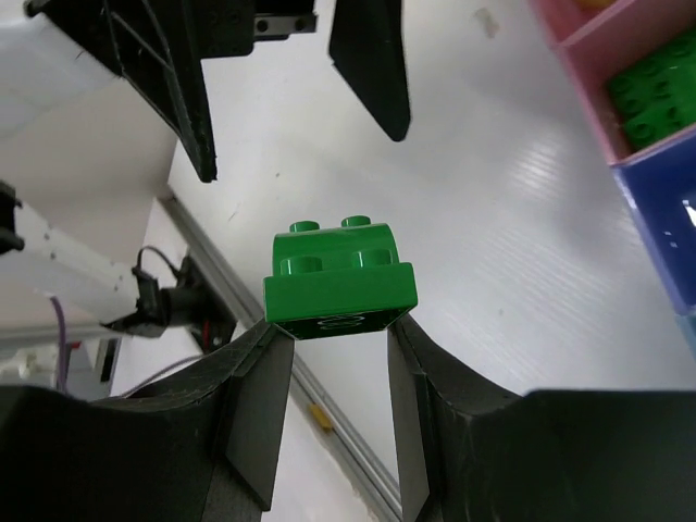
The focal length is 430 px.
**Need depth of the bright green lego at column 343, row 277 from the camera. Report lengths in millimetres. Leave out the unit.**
89

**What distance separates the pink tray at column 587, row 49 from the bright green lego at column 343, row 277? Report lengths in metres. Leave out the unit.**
0.224

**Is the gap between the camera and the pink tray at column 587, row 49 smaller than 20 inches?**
yes

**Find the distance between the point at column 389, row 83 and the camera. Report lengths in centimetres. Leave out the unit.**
17.9

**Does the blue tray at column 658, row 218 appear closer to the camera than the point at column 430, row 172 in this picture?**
yes

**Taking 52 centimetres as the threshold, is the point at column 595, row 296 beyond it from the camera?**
no

